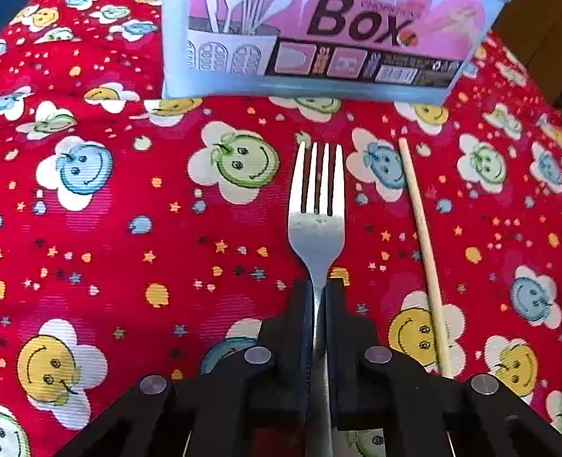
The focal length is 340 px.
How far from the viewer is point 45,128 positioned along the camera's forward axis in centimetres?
14.8

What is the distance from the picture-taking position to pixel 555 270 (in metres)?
0.151

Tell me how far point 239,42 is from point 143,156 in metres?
0.069

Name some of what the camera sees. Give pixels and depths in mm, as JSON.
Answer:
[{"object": "metal fork", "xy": [316, 217], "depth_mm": 139}, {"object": "light blue utensil box", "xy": [318, 11], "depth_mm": 130}, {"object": "wooden chopstick", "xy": [425, 258], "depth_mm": 142}]

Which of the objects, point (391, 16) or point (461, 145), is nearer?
point (391, 16)

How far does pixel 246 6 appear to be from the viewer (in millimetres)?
126

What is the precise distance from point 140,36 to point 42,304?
19.2 centimetres

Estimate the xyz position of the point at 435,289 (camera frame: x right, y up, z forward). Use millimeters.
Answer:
(65, -27, 133)

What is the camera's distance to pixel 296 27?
138 millimetres

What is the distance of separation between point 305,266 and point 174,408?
0.079 meters

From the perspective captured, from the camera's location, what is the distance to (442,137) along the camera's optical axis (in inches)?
7.14

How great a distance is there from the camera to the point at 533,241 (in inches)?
6.30

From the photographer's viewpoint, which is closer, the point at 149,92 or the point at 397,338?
the point at 397,338

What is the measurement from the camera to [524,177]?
7.23 inches

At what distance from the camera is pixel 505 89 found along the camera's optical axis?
259 millimetres

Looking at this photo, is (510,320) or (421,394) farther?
(510,320)

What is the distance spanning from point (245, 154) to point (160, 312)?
0.075 metres

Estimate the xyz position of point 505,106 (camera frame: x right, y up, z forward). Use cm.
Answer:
(19.4, 10.4, 23.5)
